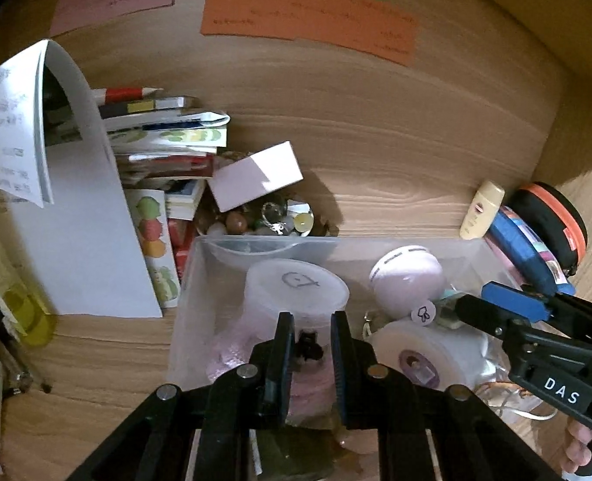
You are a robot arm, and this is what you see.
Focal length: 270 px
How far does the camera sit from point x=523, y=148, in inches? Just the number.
11.6
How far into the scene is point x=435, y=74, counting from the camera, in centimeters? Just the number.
22.5
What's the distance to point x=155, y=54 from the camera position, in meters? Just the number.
0.177
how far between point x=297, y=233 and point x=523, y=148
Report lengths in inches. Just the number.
15.5
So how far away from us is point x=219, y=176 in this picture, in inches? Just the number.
7.8
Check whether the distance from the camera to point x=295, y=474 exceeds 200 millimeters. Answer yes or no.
No.
